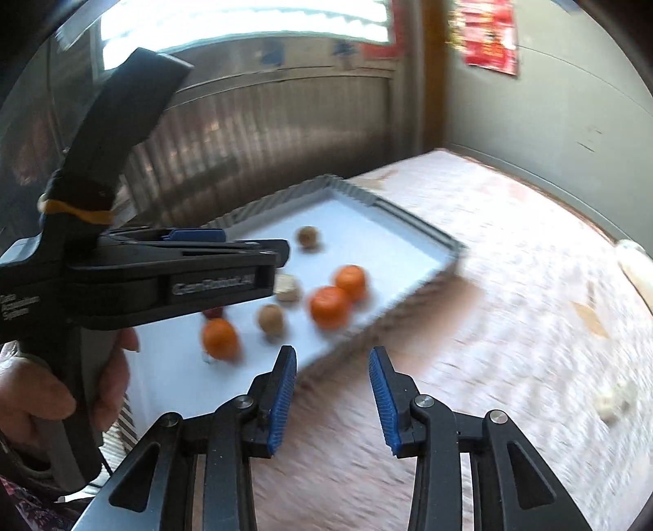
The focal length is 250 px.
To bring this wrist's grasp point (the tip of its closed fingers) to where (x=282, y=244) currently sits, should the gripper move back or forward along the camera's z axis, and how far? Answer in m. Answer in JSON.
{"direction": "forward", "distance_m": 0.027}

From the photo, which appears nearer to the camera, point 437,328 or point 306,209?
point 437,328

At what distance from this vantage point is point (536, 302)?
196 mm

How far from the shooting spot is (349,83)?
0.405m

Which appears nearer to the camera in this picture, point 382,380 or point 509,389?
point 382,380

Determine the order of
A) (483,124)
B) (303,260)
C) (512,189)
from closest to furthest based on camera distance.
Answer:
(303,260), (512,189), (483,124)

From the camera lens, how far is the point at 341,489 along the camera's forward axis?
4.65 inches

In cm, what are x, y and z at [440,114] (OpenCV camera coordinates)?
(35.4, -55.1, 58.8)

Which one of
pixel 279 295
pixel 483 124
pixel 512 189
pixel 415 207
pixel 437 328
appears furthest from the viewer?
pixel 483 124

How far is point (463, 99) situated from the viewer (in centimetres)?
51.3

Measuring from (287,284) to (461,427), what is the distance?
0.578ft

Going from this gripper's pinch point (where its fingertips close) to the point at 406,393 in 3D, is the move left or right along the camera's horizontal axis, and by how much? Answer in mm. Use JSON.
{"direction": "right", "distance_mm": 27}

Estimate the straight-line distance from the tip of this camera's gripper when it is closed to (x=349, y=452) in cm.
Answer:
6.7

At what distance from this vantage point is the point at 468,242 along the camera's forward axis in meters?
0.266

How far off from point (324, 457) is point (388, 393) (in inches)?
3.51

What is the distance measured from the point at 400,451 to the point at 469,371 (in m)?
0.132

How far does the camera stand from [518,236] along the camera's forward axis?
10.67 inches

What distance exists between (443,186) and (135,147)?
491 millimetres

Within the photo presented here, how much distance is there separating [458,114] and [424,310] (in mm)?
743

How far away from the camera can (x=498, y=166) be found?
0.560 m

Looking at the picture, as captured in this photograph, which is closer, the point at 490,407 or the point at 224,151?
the point at 490,407

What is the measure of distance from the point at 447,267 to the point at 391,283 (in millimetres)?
56

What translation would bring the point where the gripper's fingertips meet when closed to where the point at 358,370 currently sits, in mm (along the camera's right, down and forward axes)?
(21, 22, 46)

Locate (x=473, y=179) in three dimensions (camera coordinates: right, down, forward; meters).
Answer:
(0.288, -0.219, 0.401)

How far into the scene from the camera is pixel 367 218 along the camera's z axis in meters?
0.304

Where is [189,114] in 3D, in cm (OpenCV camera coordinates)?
(-20.7, -26.1, 26.3)

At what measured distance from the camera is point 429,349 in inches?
7.09
